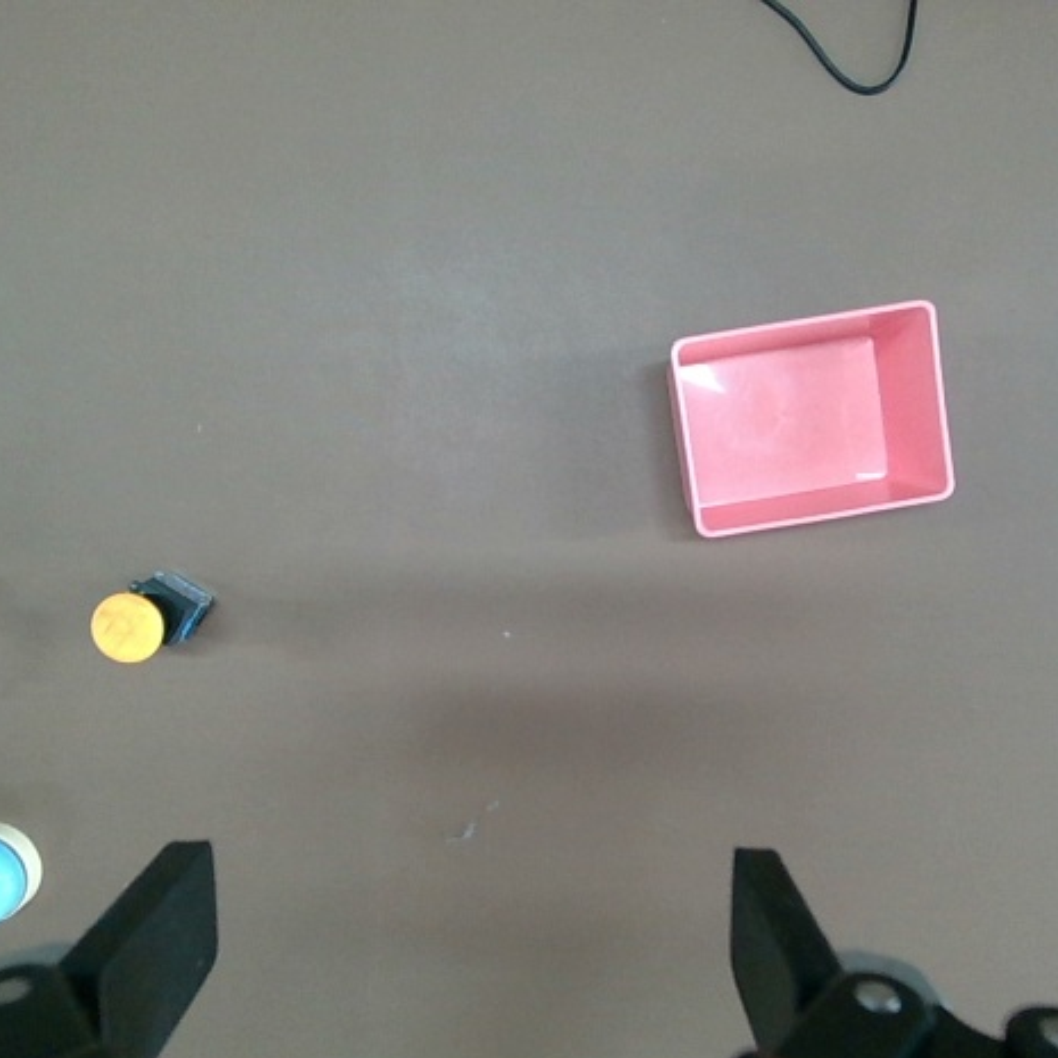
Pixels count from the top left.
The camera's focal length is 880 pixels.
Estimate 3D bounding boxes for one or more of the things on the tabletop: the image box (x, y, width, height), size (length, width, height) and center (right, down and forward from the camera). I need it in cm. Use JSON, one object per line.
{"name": "pink plastic box", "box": [669, 300, 284, 237], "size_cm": [14.4, 11.4, 5.7], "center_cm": [15.8, -6.2, 51.5]}

